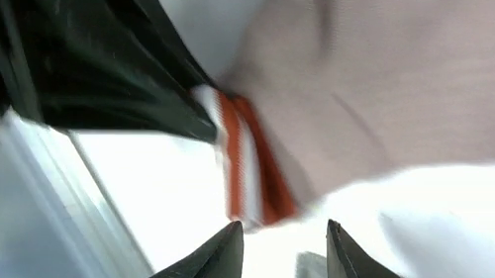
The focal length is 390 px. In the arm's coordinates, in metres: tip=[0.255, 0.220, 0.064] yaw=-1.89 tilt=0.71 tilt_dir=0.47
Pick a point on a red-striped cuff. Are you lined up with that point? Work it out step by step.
Red-striped cuff: at (256, 190)
Going straight down, the gripper lands at: (345, 183)
Offset right in the picture ~ -0.028 m
Offset up in the picture ~ 0.002 m
Picture right, in the arm's axes = (cos(yaw), sin(yaw)) = (cos(-1.89), sin(-1.89)) = (-0.314, -0.949)
Picture up, in the arm's axes = (-sin(yaw), cos(yaw)) = (0.949, -0.314)
Move = offset right * picture right + offset up * picture up = -0.028 * (-0.314, -0.949) + 0.002 * (0.949, -0.314) = (0.011, 0.026) m
Goal = tip + move = (0.255, 0.220) + (0.011, 0.026) = (0.266, 0.246) m
Length of the move = sqrt(0.011**2 + 0.026**2) = 0.028 m
Lined up (within 0.02 m)? 0.028 >= 0.02, so no
